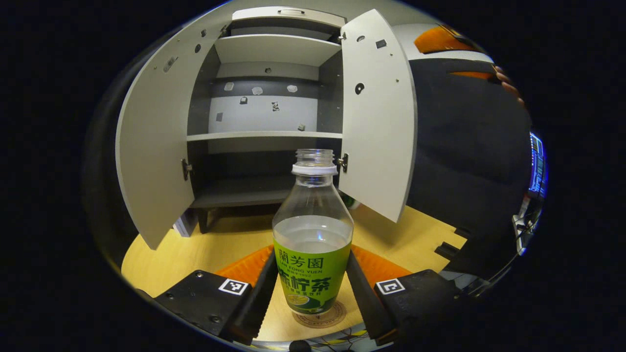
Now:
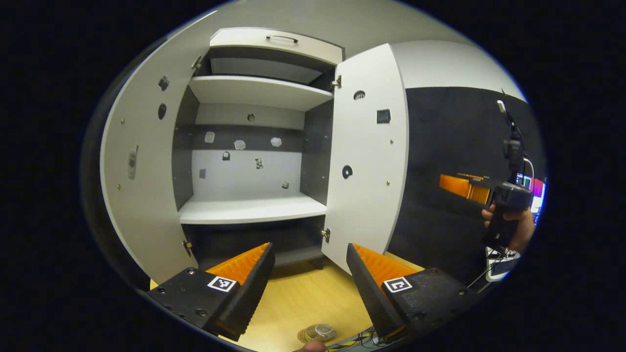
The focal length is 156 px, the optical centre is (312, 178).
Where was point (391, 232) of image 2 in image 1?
[412, 125]
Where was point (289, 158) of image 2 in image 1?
[305, 103]
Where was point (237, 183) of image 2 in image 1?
[253, 125]
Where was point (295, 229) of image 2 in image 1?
hidden
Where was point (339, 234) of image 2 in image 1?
[357, 158]
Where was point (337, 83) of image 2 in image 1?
[343, 37]
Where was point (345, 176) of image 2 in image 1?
[358, 92]
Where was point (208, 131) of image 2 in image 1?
[228, 82]
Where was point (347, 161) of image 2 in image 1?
[358, 80]
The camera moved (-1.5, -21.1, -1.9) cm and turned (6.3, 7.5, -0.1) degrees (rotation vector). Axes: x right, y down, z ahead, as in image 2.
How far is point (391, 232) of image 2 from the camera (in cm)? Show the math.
In image 1: (412, 125)
Lens distortion: too large to triangulate
Depth ≈ 27.7 cm
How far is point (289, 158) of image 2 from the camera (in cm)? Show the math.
In image 1: (305, 103)
Lens distortion: too large to triangulate
Depth ≈ 69.7 cm
